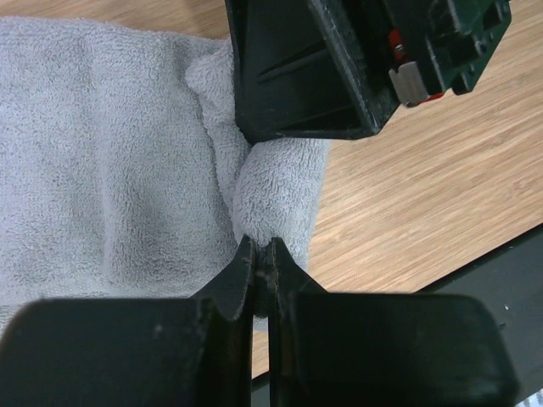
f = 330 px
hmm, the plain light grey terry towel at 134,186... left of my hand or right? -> left
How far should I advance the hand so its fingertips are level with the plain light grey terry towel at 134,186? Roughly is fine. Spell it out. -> two centimetres
